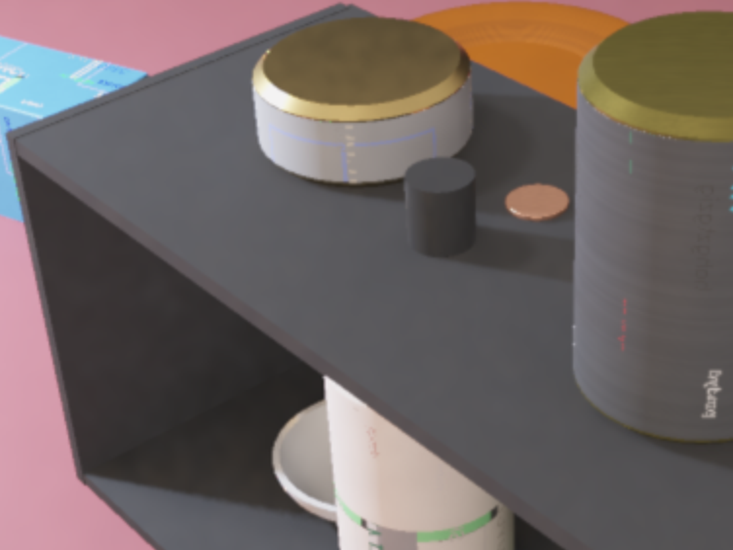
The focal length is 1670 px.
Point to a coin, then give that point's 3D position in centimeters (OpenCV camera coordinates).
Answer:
(537, 203), at (6.3, -2.6, 61.9)

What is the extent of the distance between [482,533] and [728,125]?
252 mm

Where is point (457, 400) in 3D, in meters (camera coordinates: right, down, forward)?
(0.028, 0.040, 0.526)

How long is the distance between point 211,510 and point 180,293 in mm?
102

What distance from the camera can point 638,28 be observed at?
1.603 ft

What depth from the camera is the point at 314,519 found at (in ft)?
2.465

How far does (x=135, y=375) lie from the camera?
2.574 feet

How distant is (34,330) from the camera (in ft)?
2.966

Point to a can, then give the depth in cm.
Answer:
(704, 221), 45.4 cm

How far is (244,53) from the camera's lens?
74.4cm

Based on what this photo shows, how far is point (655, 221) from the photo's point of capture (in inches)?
18.08

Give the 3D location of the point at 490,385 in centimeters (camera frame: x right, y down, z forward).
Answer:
(3.9, 3.5, 53.2)

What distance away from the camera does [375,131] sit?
0.622 metres

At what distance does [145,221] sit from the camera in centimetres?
62.9

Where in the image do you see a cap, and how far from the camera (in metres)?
(441,207), 0.584 metres
